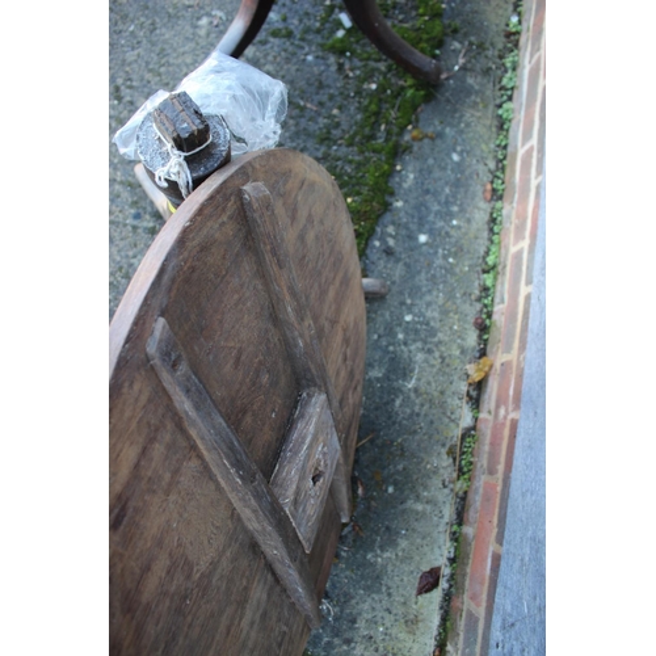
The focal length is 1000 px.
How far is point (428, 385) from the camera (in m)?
1.663
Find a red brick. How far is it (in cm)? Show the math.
Pixel: (505, 483)
Opposite edges: (497, 545), (513, 419)
Span in the image = √((513 - 497)² + (545 - 419)²) = 127 px
Actual span ≈ 18.0 cm
Depth = focal length × actual span / span in the image = 1000 × 18.0 / 127 = 141.7 cm
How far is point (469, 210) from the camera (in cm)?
177.3
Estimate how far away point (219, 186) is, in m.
0.983
